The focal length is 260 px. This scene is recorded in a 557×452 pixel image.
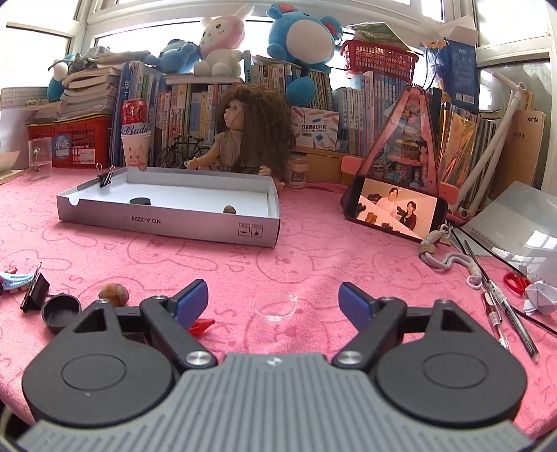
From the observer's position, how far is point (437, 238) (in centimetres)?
32.3

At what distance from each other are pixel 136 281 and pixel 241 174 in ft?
1.064

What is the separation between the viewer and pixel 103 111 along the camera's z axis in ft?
1.750

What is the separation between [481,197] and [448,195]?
283 millimetres

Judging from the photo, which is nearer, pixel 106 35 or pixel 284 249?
pixel 284 249

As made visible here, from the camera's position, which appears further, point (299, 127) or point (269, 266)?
point (299, 127)

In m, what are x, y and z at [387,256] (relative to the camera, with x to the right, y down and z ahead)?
(0.141, 0.044, 0.304)

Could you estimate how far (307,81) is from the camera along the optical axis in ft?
1.846

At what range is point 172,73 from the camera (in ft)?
1.971

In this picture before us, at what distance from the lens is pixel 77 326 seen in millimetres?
61

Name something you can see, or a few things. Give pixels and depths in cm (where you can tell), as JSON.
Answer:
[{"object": "phone", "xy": [393, 212], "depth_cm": 38.5}, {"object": "binder clip", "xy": [106, 177], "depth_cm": 37.8}, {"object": "clear round disc", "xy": [275, 308]}]

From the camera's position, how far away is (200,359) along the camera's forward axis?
5.4 centimetres

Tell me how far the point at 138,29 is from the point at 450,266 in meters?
1.136

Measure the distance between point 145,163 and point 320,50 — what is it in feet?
1.812

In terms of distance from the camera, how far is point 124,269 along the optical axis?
0.208 meters

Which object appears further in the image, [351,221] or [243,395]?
[351,221]

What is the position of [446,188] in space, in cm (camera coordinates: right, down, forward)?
(29.6, -5.7, 37.6)

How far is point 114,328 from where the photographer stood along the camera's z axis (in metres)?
0.061
